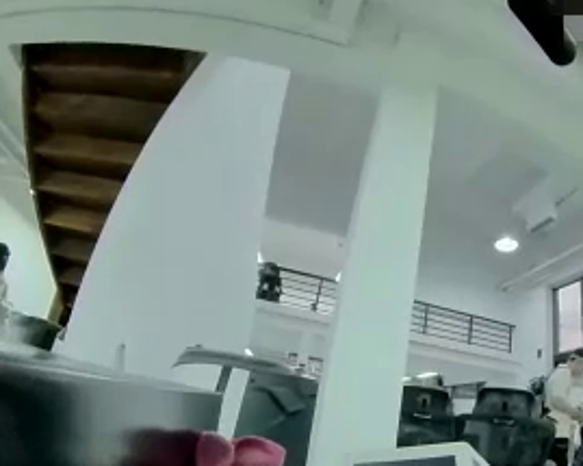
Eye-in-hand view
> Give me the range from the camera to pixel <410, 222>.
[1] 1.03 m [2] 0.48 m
1
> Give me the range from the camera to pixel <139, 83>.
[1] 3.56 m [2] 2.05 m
2
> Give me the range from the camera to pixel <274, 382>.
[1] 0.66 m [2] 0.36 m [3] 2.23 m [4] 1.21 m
4
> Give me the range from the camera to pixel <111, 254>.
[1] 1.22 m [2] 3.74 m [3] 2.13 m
1
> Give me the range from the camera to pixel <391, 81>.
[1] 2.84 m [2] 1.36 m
2
